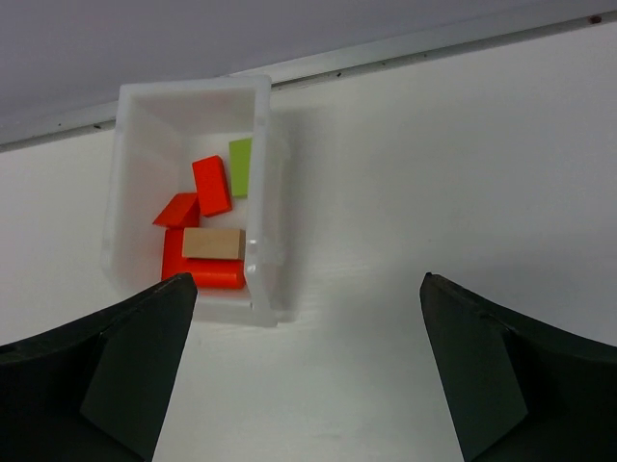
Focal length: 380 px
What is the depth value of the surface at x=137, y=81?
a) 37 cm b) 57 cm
a)
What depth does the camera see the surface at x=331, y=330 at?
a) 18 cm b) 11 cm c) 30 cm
c)
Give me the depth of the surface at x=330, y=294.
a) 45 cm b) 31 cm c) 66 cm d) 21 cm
b)
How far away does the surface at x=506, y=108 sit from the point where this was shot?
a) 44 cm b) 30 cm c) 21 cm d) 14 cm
b)
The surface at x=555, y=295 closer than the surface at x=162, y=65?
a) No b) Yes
b)
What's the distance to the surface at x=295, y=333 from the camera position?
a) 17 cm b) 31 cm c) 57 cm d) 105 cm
b)
